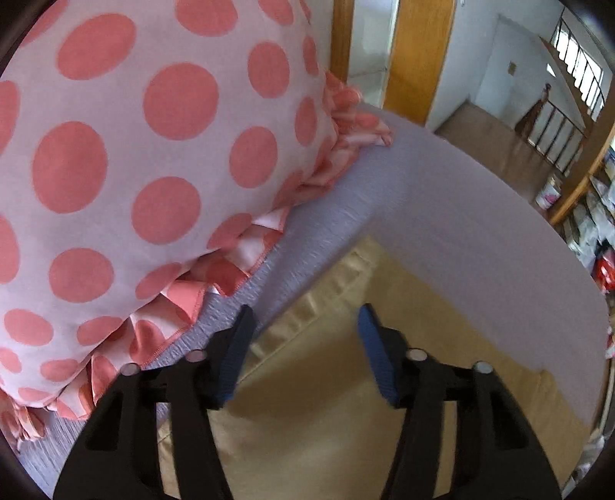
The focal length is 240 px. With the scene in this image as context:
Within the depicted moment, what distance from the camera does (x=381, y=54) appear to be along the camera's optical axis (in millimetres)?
986

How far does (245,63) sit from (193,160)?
5.3 cm

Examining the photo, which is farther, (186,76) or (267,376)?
(267,376)

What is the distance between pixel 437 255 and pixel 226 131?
151mm

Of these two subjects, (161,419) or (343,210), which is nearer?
(161,419)

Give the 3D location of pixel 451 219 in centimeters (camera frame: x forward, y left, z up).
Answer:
(16.9, -12.0, 2.6)

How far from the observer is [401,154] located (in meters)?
0.214

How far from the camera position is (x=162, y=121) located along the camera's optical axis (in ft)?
0.225

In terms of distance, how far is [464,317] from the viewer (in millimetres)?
124

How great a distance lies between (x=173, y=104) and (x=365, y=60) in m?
1.368

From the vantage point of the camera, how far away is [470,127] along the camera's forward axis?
5.434 ft

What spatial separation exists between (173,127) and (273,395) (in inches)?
5.16

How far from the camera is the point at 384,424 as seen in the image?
0.298 ft

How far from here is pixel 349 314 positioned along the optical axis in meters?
0.128

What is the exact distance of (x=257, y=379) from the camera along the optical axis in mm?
108

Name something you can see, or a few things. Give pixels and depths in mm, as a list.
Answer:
- pants (346, 308): 130 mm

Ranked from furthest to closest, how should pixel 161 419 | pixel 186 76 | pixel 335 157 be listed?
1. pixel 335 157
2. pixel 161 419
3. pixel 186 76

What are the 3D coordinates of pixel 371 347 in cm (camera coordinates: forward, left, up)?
(9.2, -2.8, -4.1)
